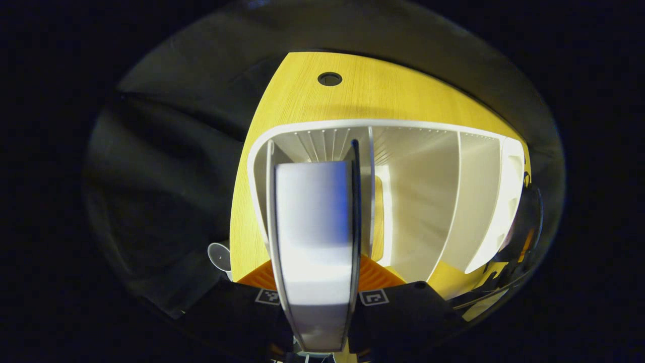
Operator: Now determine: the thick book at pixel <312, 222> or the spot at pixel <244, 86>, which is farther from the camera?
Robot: spot at pixel <244, 86>
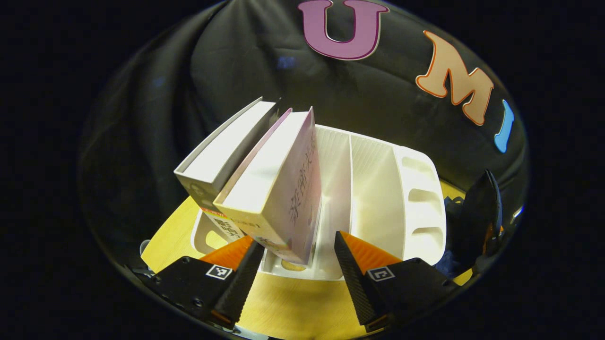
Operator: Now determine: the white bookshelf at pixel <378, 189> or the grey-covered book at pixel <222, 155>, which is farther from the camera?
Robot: white bookshelf
